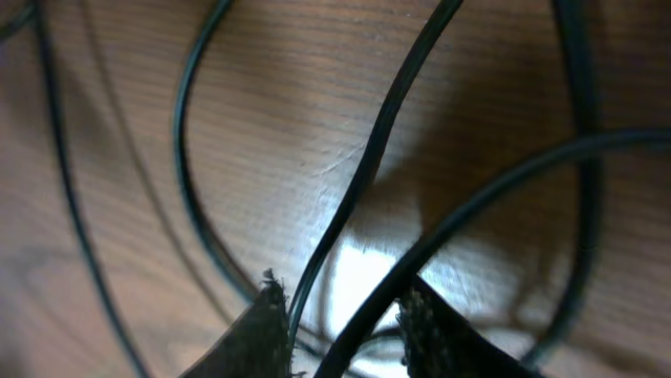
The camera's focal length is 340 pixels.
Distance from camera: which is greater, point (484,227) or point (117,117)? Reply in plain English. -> Between point (484,227) and point (117,117), the more distant from the lens is point (117,117).
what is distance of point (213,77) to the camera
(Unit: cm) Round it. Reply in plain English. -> The distance between the lens and point (213,77) is 13cm.
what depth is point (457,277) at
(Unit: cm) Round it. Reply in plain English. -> From the lens, point (457,277) is about 11cm away.
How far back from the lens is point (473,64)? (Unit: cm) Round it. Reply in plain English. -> Point (473,64) lies at roughly 10cm from the camera.
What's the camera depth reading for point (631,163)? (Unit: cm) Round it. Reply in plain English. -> Relative to the camera, point (631,163) sits at a depth of 9cm.
